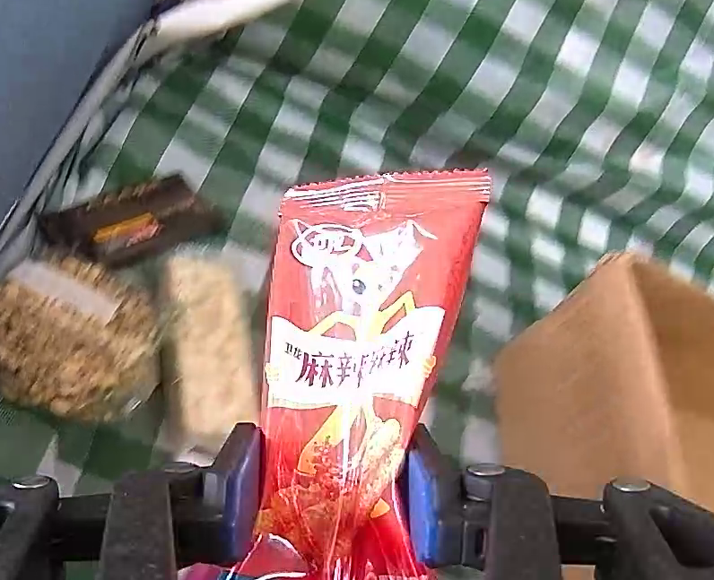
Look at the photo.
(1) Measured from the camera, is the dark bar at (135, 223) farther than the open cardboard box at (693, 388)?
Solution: no
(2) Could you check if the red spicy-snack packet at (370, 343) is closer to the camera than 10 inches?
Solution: yes
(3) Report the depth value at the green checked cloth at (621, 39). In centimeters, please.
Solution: ~53.4 centimeters
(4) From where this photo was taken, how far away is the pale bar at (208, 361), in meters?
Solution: ~0.324 meters
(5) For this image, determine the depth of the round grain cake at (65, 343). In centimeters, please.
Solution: ~26.6 centimeters
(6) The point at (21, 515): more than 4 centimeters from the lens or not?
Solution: yes
